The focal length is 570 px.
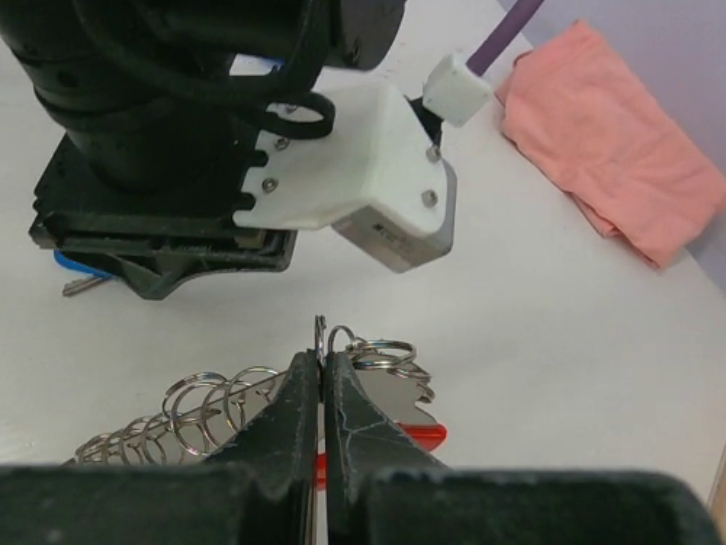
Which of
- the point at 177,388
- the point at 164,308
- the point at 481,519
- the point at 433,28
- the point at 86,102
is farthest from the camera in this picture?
the point at 433,28

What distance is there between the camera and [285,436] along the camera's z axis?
0.288 feet

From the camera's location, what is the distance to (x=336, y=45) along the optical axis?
11.9 cm

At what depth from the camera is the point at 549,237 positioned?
0.497m

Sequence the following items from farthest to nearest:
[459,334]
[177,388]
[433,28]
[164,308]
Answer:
[433,28] > [459,334] > [164,308] > [177,388]

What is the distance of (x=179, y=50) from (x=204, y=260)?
0.346ft

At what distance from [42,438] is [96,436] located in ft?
0.077

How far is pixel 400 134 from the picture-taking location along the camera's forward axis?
0.606 ft

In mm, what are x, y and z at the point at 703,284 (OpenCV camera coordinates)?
(327, 12, 561)

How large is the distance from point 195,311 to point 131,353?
44 millimetres

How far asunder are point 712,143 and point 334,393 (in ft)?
1.950

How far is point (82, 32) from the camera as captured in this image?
13.7cm

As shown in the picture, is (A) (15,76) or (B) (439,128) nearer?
(B) (439,128)

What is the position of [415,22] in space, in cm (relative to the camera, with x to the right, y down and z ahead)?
(5.4, -25.7, 59.8)

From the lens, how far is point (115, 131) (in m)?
0.165

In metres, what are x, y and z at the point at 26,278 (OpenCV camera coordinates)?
(-0.177, 0.003, 0.287)

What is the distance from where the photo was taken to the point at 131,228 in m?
0.195

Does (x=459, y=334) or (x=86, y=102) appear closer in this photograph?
(x=86, y=102)

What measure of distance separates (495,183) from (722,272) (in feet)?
0.860

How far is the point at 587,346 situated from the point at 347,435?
0.396 m

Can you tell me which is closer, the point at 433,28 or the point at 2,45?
the point at 2,45

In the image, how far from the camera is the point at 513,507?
0.107 ft

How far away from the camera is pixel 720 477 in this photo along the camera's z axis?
0.423 m
